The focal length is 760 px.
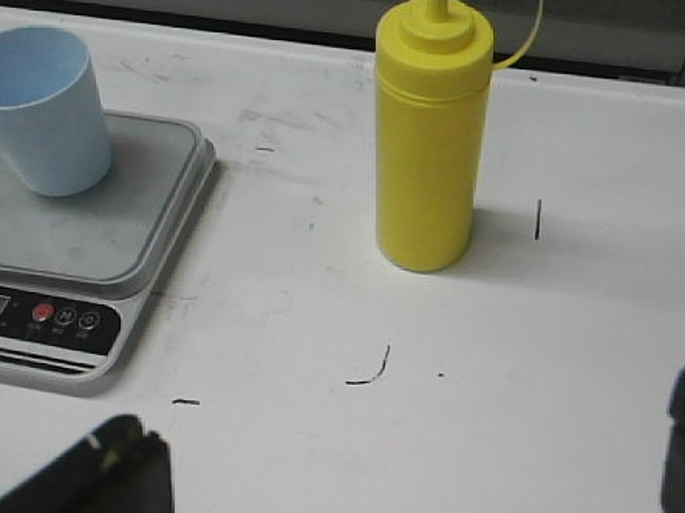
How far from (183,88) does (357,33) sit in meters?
0.153

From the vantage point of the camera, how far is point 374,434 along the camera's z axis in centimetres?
42.9

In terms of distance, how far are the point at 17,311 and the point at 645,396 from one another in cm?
37.2

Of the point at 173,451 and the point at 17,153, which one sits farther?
the point at 17,153

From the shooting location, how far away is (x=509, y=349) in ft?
1.509

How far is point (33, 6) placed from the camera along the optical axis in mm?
707

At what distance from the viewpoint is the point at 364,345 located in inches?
18.35

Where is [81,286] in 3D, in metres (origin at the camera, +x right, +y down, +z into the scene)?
(-0.154, 0.018, 0.465)

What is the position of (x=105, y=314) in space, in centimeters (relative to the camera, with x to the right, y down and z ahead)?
(-13.9, 3.4, 46.2)

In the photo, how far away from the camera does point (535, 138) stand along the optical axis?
0.577 metres

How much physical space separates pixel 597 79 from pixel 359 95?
0.198 meters

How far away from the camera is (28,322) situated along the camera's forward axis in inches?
18.16

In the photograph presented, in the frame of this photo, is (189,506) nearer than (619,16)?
Yes

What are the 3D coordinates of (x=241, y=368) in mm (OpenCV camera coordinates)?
(-59, 67, 459)

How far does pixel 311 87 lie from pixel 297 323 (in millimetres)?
231

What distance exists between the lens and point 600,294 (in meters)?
0.482

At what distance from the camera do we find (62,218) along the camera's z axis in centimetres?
49.0

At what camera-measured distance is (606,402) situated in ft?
1.425

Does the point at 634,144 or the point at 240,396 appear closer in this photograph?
the point at 240,396

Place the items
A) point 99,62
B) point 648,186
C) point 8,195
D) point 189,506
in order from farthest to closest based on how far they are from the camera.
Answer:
1. point 99,62
2. point 648,186
3. point 8,195
4. point 189,506

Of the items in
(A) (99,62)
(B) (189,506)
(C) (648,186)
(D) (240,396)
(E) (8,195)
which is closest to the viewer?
(B) (189,506)

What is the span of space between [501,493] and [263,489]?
0.127 m

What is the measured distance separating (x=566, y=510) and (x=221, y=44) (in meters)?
0.468
